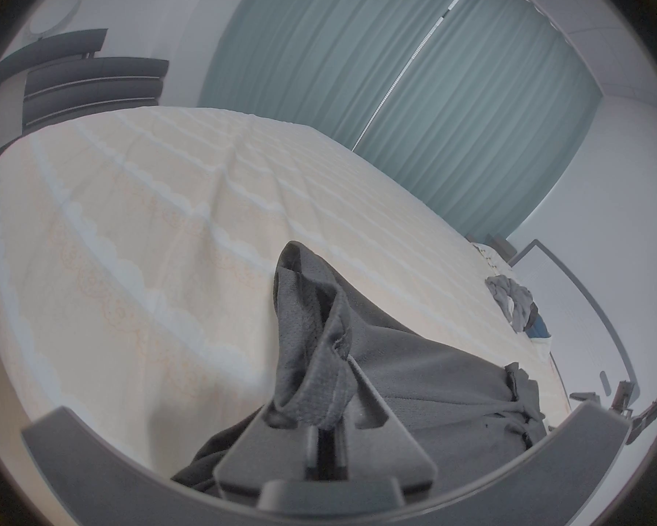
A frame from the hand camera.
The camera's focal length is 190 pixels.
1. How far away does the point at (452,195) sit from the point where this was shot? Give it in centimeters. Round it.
Approximately 142cm.
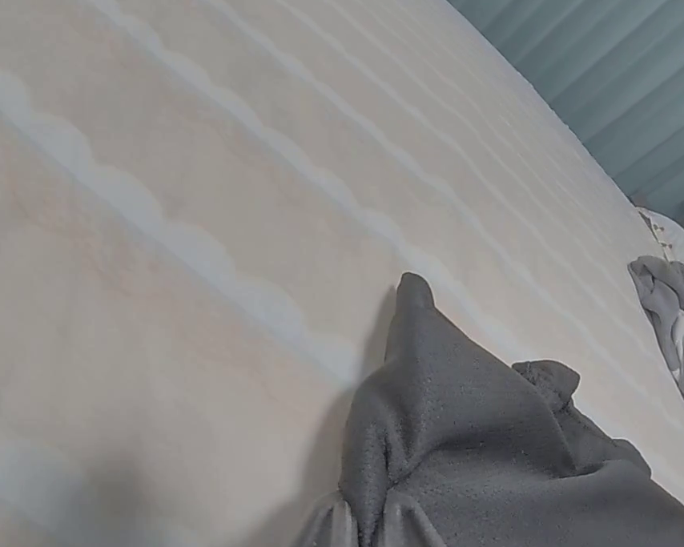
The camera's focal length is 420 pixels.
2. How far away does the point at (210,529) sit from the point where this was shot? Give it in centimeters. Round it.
Approximately 8cm.
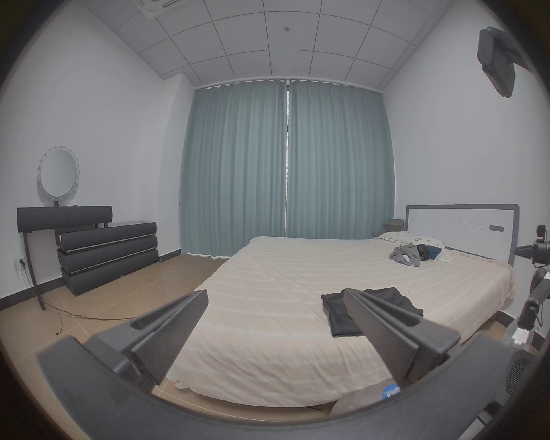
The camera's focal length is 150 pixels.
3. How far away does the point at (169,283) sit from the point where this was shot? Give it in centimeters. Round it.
Approximately 119cm.
